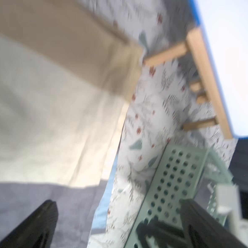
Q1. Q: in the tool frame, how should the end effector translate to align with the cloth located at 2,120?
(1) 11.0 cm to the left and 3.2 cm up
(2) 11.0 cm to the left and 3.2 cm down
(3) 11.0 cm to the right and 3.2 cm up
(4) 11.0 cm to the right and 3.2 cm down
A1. (1)

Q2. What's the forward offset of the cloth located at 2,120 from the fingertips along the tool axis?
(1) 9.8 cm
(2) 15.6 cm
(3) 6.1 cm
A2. (3)

